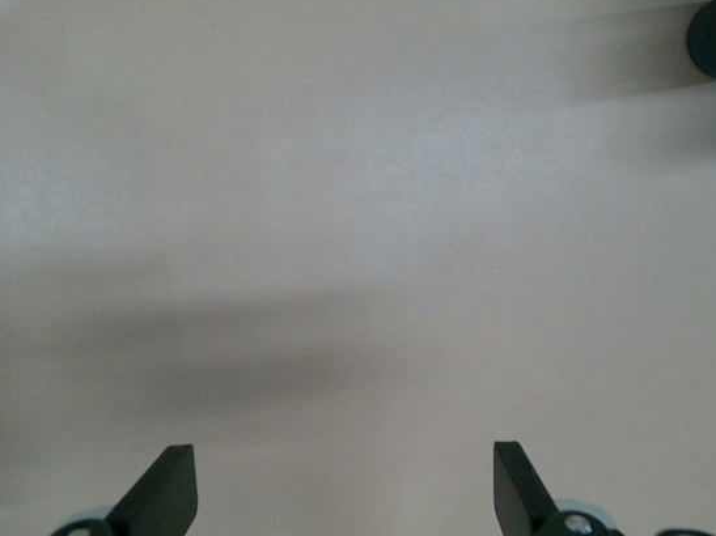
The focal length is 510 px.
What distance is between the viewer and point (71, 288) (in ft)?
2.149

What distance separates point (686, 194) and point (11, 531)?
98.5 centimetres

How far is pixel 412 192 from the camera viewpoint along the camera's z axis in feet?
2.055

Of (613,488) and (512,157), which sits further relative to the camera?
(613,488)

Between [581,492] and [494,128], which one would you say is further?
[581,492]

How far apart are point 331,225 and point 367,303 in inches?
4.26

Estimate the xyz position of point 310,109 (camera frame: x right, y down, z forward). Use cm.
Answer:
(-5.7, -19.4, 62.1)

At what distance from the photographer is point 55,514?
688 millimetres

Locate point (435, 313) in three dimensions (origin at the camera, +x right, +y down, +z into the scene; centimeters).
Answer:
(9.8, 5.7, 64.1)

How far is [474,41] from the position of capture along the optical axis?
605 mm

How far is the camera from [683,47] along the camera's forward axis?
0.596 meters

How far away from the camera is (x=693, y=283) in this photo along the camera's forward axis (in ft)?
2.050

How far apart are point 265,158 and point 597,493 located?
61.6cm

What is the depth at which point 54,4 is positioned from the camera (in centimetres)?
61.9

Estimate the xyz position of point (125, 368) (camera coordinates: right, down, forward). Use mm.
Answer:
(-300, 129, 664)

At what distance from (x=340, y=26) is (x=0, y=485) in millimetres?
739

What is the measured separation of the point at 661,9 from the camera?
0.592m

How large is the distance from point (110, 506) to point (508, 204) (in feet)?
2.147

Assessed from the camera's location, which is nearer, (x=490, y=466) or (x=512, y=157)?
(x=512, y=157)

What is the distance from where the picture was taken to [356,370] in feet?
2.141

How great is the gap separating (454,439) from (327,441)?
166mm
